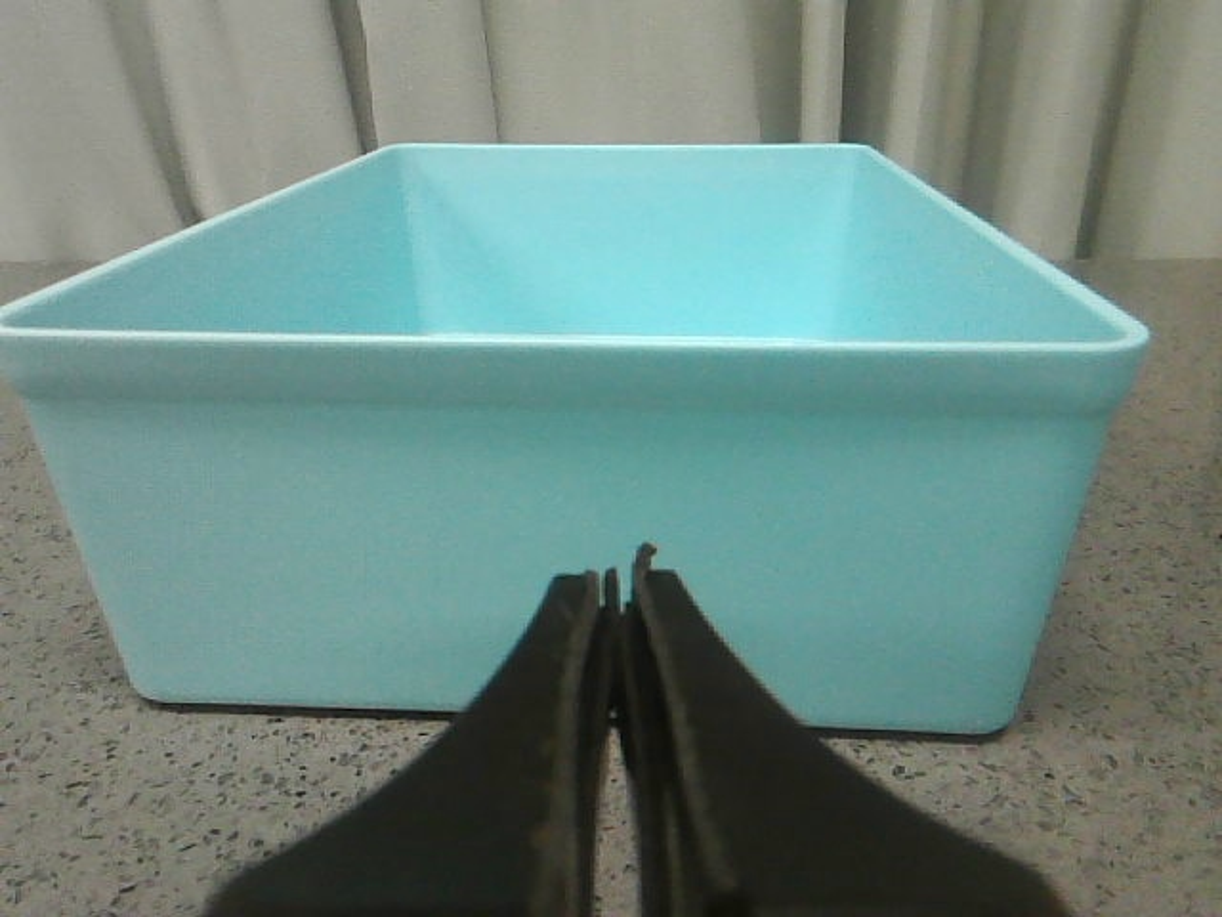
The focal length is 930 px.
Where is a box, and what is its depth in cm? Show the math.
Position in the image: (422, 383)
Edges: (25, 404), (1100, 446)
Size in the image = sqrt((1100 - 25)**2 + (446 - 404)**2) = 1076 px
True size ~ 21.7 cm
Distance = focal length * true size / size in the image = 930 * 21.7 / 1076 = 18.8 cm
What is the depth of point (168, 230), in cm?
66.9
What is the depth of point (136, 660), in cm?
22.8
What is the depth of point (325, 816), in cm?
20.4
